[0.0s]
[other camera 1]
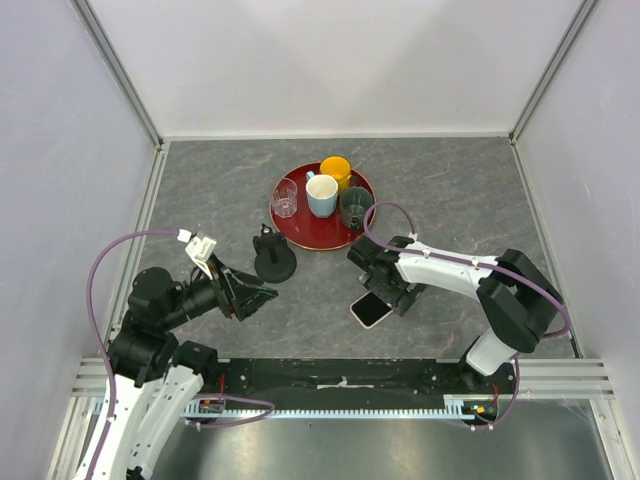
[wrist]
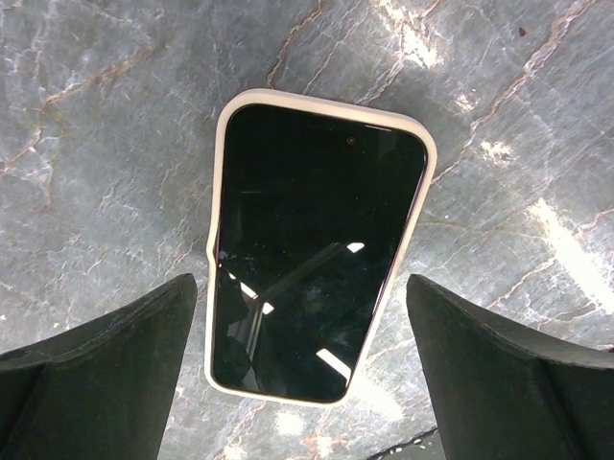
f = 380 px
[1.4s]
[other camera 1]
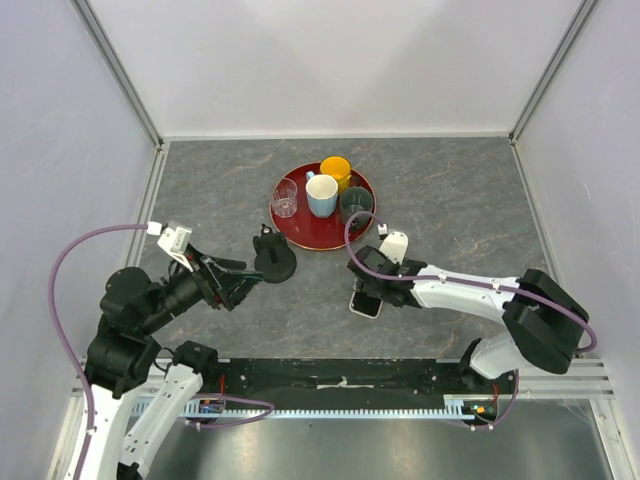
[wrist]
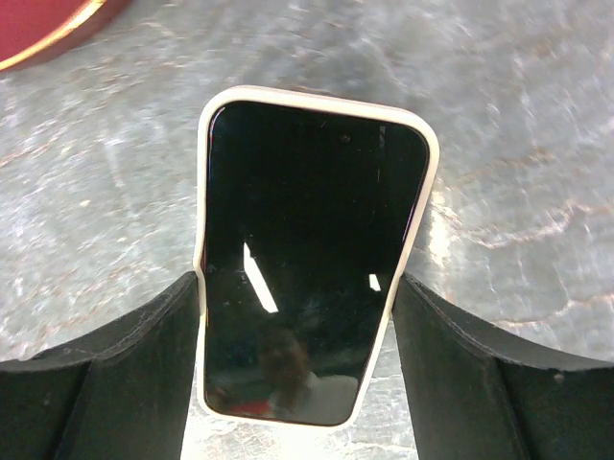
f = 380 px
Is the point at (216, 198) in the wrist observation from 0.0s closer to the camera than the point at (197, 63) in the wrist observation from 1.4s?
yes
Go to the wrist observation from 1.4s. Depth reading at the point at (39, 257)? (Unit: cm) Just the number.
20.0
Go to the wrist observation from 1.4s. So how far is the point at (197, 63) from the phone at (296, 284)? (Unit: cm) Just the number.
10.8
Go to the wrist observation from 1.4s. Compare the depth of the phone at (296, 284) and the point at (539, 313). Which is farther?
point at (539, 313)
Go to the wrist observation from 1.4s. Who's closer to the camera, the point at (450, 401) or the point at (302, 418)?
point at (450, 401)
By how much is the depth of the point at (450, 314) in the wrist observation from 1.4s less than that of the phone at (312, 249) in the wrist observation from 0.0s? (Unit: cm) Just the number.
4.8
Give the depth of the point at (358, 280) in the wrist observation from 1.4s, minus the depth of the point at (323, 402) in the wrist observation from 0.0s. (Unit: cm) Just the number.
-5.7
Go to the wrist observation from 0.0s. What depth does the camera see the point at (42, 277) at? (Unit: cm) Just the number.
17.3
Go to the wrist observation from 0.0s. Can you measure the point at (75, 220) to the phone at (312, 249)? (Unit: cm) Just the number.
10.1
